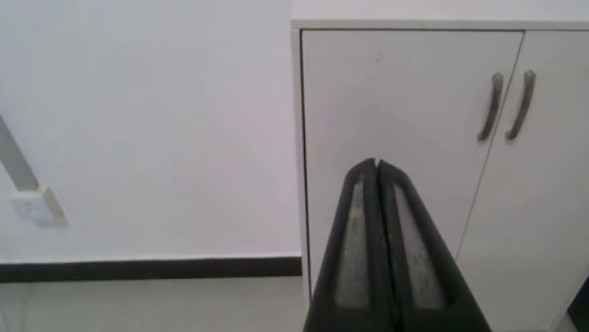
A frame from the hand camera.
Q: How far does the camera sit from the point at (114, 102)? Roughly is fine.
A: ~88 centimeters
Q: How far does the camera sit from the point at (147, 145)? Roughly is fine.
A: ~93 centimeters
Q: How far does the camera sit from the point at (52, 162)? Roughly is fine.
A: ~97 centimeters
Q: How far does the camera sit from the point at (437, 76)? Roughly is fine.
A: ~50 centimeters
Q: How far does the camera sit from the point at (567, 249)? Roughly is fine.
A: ~70 centimeters
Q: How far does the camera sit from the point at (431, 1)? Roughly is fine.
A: ~51 centimeters
